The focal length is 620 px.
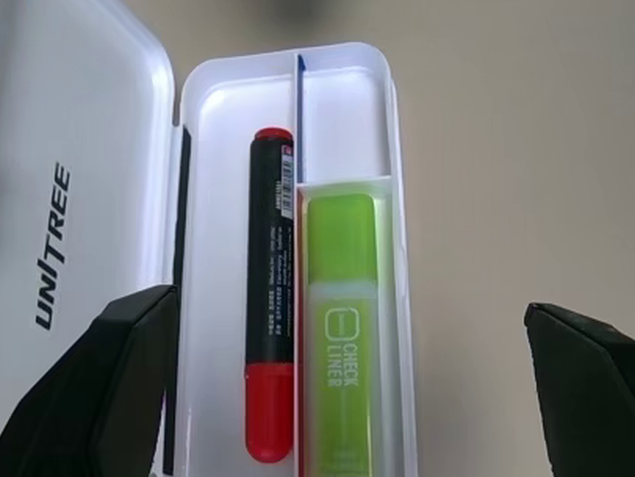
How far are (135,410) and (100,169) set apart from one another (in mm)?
140

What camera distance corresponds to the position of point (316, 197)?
233 millimetres

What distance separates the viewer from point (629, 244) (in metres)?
0.218

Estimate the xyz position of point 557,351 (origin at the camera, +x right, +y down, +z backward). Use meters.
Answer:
(0.040, 0.019, -0.103)

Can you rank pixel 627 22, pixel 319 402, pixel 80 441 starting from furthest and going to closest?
pixel 627 22 > pixel 319 402 > pixel 80 441

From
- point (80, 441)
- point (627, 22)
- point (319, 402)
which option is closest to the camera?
point (80, 441)

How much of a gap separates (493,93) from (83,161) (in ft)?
0.514

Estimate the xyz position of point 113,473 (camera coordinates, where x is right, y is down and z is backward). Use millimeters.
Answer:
(-29, 33, -84)

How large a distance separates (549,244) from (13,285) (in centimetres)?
17.7

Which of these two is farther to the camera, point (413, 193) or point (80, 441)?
point (413, 193)

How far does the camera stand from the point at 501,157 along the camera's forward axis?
0.786 ft

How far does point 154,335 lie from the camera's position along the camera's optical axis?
108 mm

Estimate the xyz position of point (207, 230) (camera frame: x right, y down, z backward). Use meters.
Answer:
(-0.043, -0.003, -0.244)

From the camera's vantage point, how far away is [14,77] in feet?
0.616

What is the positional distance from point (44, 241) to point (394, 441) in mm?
130

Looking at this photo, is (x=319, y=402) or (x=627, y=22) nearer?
(x=319, y=402)

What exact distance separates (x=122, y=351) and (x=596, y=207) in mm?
188

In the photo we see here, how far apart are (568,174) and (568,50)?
5.4cm

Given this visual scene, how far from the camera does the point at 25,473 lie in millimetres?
73

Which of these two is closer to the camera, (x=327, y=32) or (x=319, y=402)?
(x=319, y=402)

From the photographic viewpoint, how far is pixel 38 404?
83mm

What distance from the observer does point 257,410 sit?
20.5cm

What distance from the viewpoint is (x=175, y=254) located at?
0.241 meters
